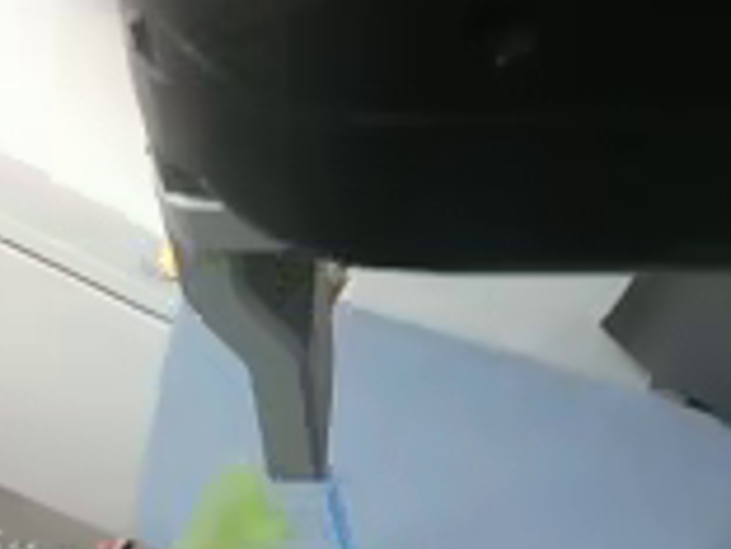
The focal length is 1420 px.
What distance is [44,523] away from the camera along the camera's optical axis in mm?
874

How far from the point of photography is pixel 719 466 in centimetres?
140.6

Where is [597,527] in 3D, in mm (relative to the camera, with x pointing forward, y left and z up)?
(1285, -213, -232)

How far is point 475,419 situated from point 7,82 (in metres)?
0.58

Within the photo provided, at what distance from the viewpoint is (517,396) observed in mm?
1391

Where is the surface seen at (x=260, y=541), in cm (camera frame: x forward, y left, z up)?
(96.2, 7.2, -18.1)

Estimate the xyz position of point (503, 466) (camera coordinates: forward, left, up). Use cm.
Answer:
(130.8, -12.8, -17.8)

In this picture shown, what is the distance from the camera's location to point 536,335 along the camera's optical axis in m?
1.63

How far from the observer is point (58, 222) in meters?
1.39

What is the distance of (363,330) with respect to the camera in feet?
4.56

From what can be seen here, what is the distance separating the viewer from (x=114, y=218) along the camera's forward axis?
1.44 meters

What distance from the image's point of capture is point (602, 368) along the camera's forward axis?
1655 mm

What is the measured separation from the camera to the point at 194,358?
129.8cm
